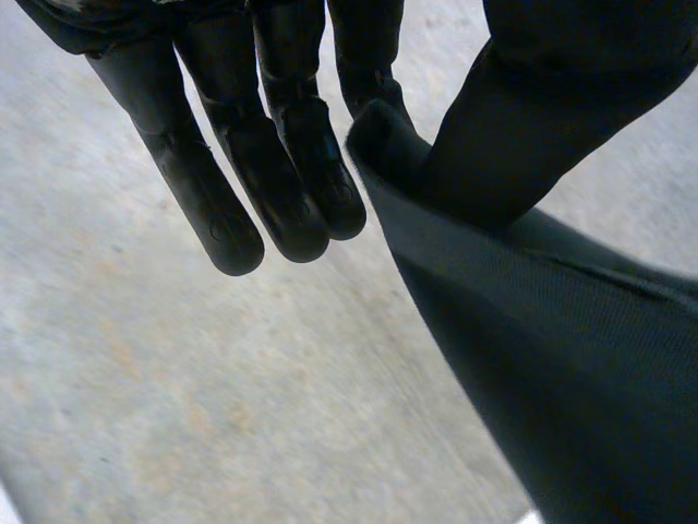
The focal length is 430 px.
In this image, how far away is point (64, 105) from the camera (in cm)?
73.8

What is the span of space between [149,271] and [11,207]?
24.7 centimetres

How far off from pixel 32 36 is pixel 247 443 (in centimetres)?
80.0

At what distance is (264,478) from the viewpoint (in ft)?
2.160

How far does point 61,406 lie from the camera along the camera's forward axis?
0.641 m

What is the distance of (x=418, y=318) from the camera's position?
2.448 ft

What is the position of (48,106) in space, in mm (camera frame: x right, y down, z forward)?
(-522, -276, 734)

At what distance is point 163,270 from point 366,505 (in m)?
0.501

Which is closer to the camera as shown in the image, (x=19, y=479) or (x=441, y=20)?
(x=19, y=479)

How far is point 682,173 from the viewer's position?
89.4 centimetres

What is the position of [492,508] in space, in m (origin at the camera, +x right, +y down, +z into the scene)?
(0.233, 0.398, 0.696)

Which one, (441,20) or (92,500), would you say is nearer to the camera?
(92,500)

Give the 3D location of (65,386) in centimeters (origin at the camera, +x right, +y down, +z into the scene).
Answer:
(-43.3, 18.5, 64.7)

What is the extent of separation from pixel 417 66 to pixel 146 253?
62.1 centimetres

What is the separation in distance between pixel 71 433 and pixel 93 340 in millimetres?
140

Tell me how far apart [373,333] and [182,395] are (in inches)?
12.63

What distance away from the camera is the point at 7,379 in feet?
2.096

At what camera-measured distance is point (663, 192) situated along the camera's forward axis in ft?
2.876

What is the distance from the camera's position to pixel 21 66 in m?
0.742

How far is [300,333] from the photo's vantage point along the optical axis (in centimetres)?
71.2
